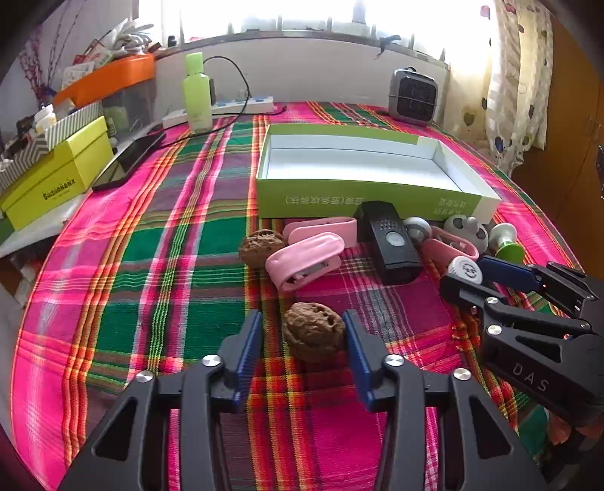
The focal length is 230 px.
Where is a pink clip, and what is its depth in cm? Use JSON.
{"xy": [307, 260], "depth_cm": 12.9}
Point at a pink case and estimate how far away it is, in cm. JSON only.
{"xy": [439, 251], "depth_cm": 15.1}
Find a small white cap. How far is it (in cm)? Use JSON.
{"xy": [462, 266], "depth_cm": 13.2}
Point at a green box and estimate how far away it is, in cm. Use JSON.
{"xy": [313, 169], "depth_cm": 23.9}
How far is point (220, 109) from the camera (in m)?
0.399
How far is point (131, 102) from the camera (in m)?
0.363
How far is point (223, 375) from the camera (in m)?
0.072
